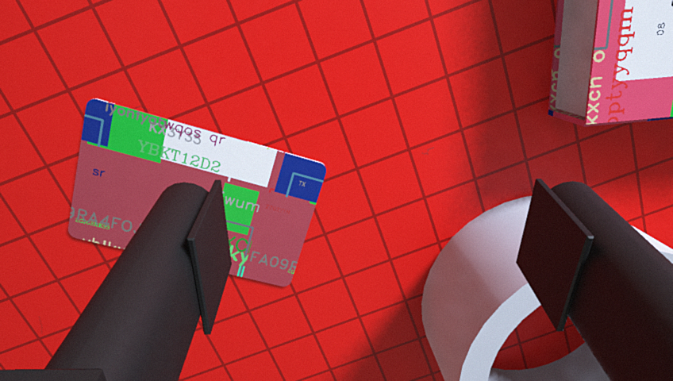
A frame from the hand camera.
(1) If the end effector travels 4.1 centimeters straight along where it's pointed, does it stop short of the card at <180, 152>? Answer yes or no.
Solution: Yes
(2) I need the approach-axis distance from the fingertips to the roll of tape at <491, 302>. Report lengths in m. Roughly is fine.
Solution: 0.03 meters
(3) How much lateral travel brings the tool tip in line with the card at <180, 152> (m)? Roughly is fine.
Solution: 0.06 meters left
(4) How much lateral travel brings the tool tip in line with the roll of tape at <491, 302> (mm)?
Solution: 41 millimeters right
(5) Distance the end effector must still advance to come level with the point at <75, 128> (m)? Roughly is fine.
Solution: 0.07 meters
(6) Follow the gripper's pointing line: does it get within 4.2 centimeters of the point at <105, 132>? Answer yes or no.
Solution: No
